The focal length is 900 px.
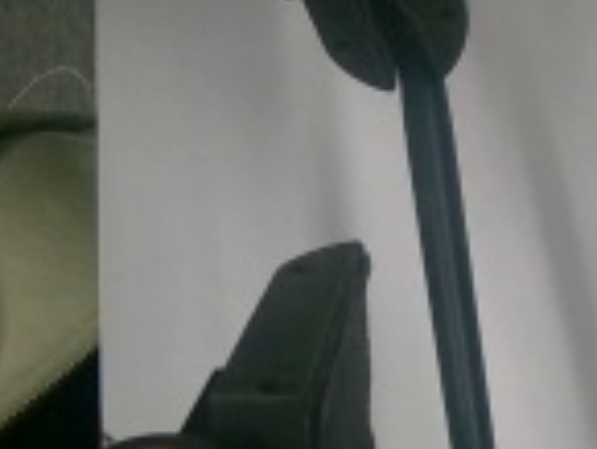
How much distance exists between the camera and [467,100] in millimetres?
230

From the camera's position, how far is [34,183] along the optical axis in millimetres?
359

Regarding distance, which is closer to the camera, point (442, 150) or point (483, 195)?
point (442, 150)

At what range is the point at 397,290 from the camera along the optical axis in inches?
8.41

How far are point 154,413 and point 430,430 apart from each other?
2.62 inches

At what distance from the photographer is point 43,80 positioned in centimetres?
125.6

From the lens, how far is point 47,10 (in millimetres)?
1307

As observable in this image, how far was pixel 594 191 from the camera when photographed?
209mm

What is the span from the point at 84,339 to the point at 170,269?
2.86 inches

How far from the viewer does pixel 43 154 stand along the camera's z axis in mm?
374

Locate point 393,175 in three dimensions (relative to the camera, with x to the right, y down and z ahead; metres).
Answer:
(0.025, -0.012, 0.227)

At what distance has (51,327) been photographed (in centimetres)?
30.9

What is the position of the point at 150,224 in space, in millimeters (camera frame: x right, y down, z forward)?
(-37, 0, 242)

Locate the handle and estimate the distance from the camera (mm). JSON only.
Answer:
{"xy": [459, 360], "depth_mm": 141}

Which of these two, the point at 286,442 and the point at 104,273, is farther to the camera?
the point at 104,273

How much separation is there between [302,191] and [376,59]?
0.288 feet

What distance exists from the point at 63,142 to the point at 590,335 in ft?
0.833

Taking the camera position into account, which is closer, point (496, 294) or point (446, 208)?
point (446, 208)
